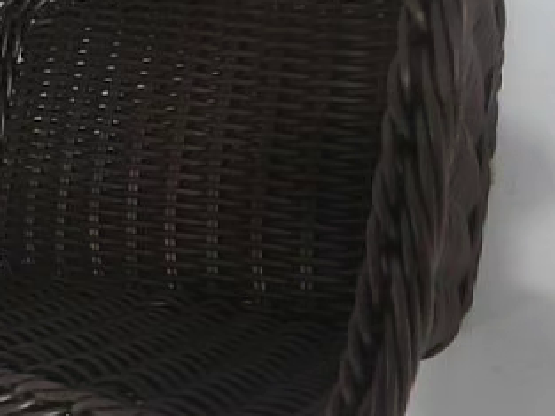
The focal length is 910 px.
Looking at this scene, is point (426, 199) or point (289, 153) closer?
point (426, 199)

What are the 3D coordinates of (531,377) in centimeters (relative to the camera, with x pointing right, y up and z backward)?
(7.7, -5.2, -27.6)

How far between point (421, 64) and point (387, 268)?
0.133 feet

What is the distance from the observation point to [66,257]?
0.381 m

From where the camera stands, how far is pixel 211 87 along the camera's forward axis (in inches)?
14.34

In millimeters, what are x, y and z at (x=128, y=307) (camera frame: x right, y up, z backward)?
(-54, -36, -328)

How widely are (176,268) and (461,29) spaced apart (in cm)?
19.1

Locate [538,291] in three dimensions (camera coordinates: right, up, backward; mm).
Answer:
(81, -26, -282)

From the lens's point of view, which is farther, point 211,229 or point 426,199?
point 211,229

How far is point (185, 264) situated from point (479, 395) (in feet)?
0.406

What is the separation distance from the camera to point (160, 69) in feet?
1.250

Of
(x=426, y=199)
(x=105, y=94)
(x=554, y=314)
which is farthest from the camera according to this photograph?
(x=105, y=94)

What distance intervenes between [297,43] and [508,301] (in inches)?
5.11

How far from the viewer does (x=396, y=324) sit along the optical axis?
0.178 metres

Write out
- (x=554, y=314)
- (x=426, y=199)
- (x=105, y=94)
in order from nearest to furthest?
(x=426, y=199)
(x=554, y=314)
(x=105, y=94)

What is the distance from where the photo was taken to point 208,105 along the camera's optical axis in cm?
36.3

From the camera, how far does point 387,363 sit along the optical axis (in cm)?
17.8

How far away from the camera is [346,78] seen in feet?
1.098

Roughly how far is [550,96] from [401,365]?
15.1 centimetres

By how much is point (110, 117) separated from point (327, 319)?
0.460 feet

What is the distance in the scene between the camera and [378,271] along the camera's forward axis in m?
0.179

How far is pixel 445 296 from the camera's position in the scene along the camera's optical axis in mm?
268
